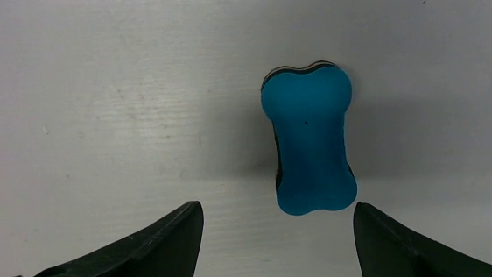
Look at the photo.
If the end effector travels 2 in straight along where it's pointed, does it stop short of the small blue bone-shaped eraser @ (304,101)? nope
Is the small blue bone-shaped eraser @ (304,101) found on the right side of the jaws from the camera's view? yep
